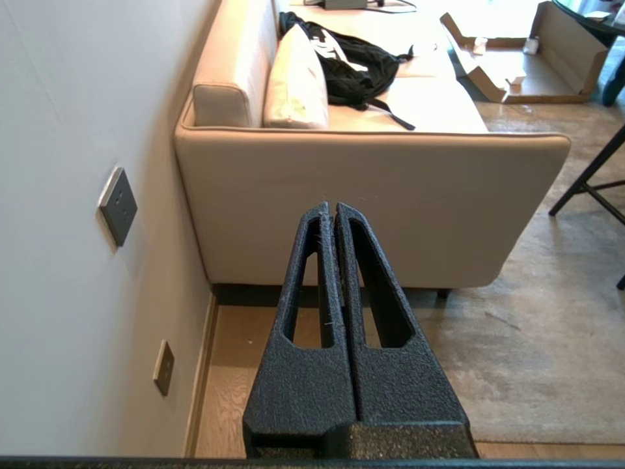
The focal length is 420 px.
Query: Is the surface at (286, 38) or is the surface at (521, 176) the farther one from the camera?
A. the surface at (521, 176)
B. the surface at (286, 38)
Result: B.
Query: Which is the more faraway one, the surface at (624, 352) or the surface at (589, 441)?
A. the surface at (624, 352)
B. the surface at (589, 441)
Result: A.
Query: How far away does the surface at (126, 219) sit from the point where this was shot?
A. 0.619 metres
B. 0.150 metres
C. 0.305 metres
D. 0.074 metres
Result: A.
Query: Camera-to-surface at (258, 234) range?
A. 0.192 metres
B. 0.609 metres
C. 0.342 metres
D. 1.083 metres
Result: D.
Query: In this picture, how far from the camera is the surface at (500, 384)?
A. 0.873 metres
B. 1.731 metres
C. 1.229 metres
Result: C.
